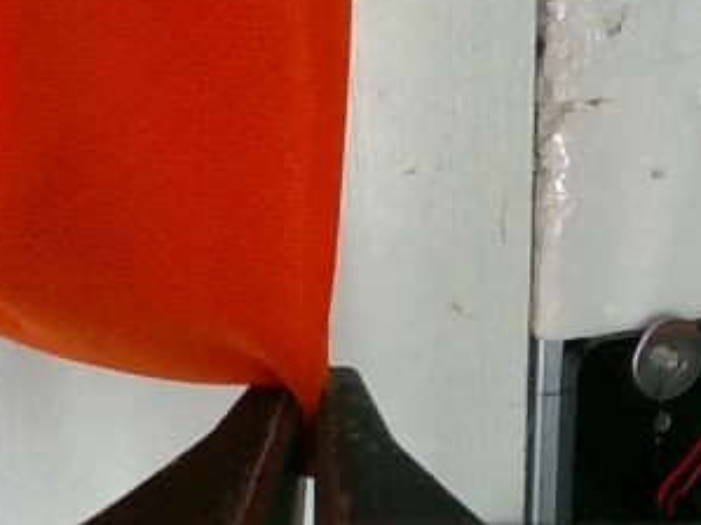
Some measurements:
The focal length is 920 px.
<question>What distance is pixel (305, 24) from the camera at?</question>
<answer>Maybe 13.5 centimeters.</answer>
<question>What distance is pixel (655, 425) from the camera at?</question>
<answer>Maybe 33.6 centimeters.</answer>
<question>What distance is pixel (188, 221) from the camera at?</question>
<answer>Maybe 13.7 centimeters.</answer>
